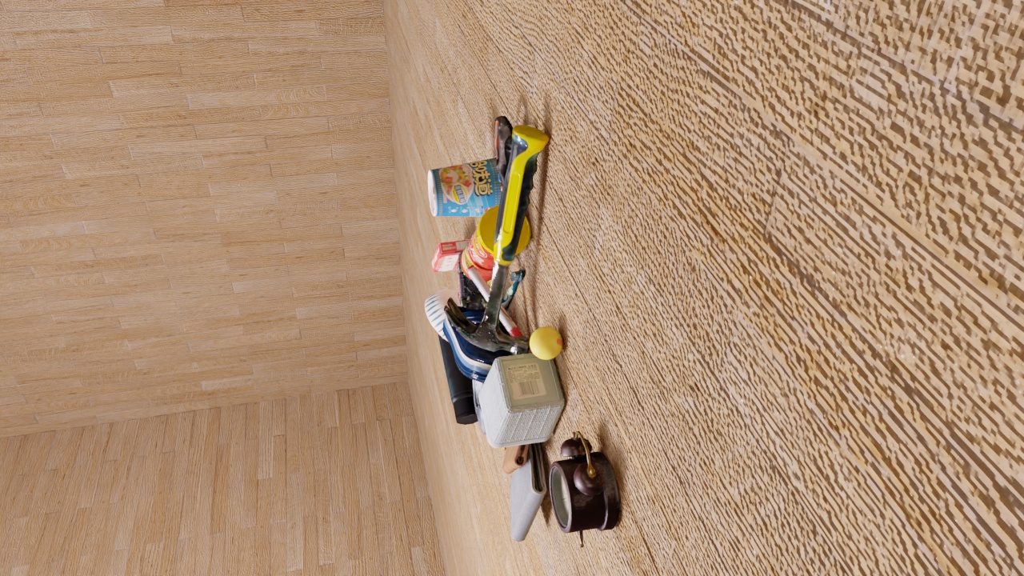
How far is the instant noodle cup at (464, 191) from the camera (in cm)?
111.9
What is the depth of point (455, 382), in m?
1.556
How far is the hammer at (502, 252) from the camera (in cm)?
93.5
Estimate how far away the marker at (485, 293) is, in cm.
106.4
